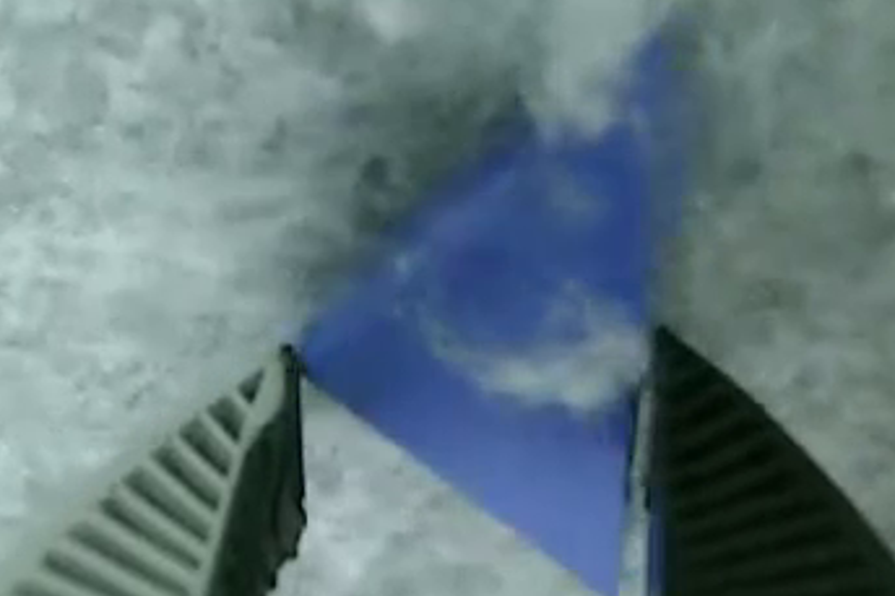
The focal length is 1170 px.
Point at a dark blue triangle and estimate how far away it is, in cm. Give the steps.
Pixel: (511, 313)
Endpoints: (447, 480), (682, 159)
Span in pixels = √((682 - 447)² + (480 - 159)²) = 398 px
Real span ≈ 4.0 cm
Depth = focal length · real span / span in pixels = 1170 · 4.0 / 398 = 11.8 cm
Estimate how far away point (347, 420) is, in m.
0.122
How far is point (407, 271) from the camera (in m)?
0.113
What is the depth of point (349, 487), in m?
0.127
